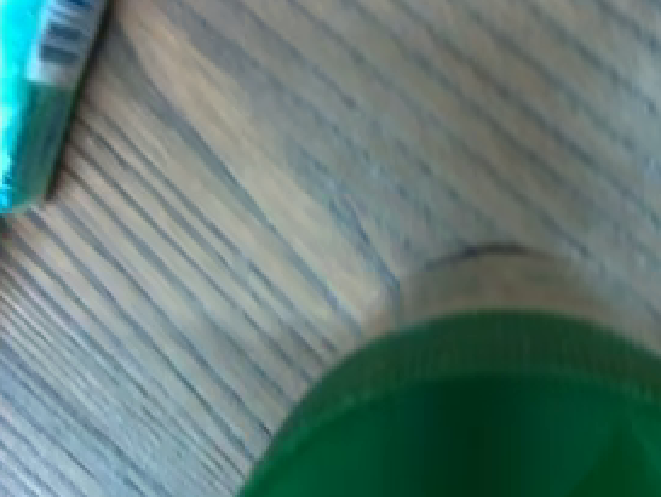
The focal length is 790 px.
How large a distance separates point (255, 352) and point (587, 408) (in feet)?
0.340

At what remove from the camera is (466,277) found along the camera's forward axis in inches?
6.13

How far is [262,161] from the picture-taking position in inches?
6.37

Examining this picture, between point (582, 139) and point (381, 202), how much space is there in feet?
0.135

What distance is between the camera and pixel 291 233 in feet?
0.532

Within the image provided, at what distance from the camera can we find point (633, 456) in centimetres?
7.0

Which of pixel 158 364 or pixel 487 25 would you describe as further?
pixel 158 364

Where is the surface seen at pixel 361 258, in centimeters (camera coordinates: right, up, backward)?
(0.7, -0.2, -16.0)

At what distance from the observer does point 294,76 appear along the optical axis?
159mm

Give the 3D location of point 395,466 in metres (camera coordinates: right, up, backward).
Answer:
(0.006, -0.021, -0.075)

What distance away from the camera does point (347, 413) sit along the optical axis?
76mm

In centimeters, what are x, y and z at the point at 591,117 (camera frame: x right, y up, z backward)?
(5.0, 2.5, -14.7)

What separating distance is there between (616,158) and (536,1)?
3.3 centimetres

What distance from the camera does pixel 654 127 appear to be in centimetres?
14.5

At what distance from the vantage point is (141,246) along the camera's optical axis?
169 mm

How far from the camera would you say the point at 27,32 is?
5.71 inches

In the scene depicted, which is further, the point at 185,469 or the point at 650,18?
the point at 185,469

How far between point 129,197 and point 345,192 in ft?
0.143

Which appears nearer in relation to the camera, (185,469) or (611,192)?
(611,192)

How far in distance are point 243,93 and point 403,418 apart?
0.330 feet

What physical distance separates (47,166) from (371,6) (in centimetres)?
6.9
